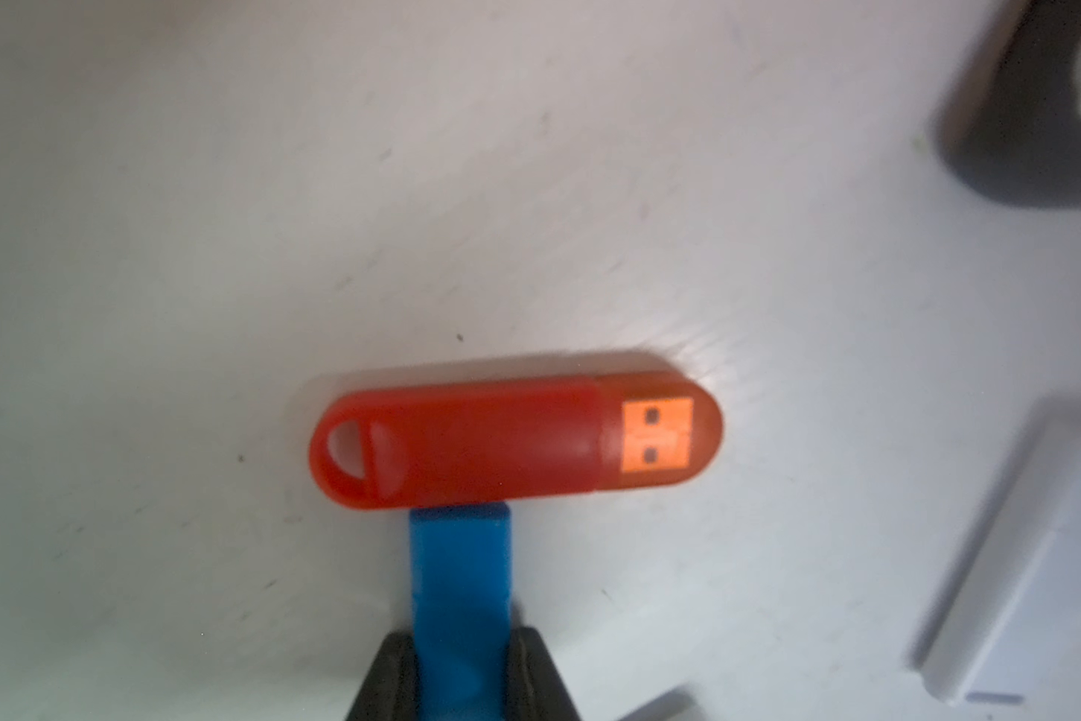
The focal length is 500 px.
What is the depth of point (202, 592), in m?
0.088
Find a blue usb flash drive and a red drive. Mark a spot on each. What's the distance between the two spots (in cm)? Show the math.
Blue usb flash drive: at (461, 584), depth: about 8.2 cm
Red drive: at (502, 435), depth: about 7.4 cm
Offset in the image plane: about 2.5 cm
Depth offset = 8.2 - 7.4 = 0.8 cm
Total distance = sqrt(offset in the image plane^2 + depth offset^2) = sqrt(2.5^2 + 0.8^2) = 2.6 cm
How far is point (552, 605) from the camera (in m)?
0.093
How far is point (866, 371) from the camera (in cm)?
7.9
